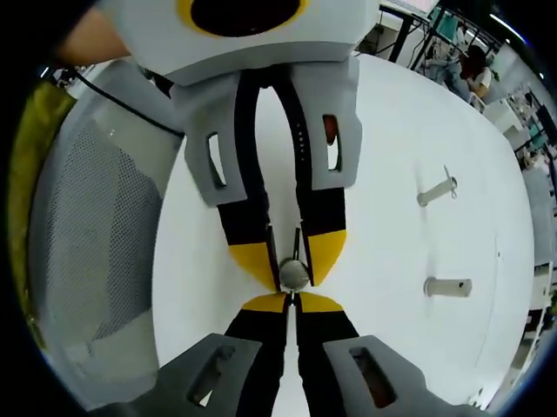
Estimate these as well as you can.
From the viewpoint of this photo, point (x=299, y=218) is 18.6cm away.
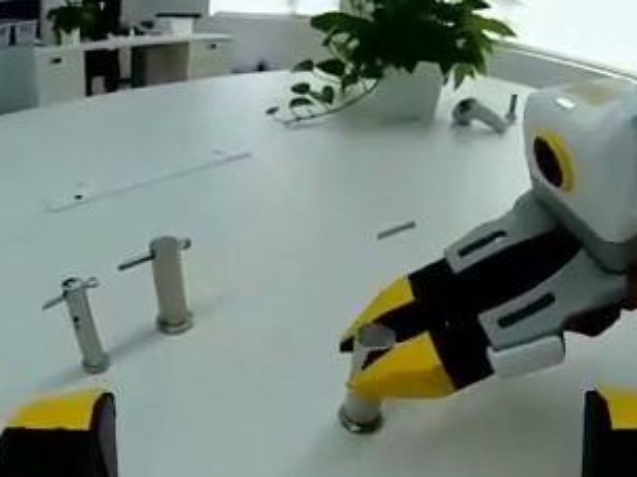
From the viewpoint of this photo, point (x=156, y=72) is 314.5cm away.
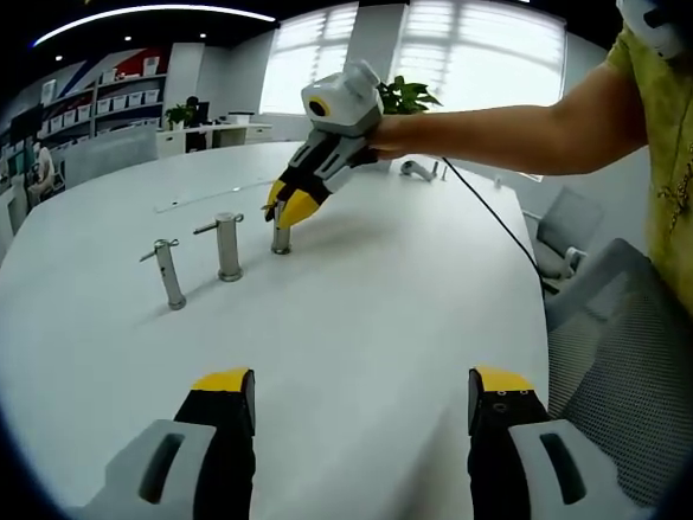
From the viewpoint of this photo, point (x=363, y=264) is 29.1cm away.
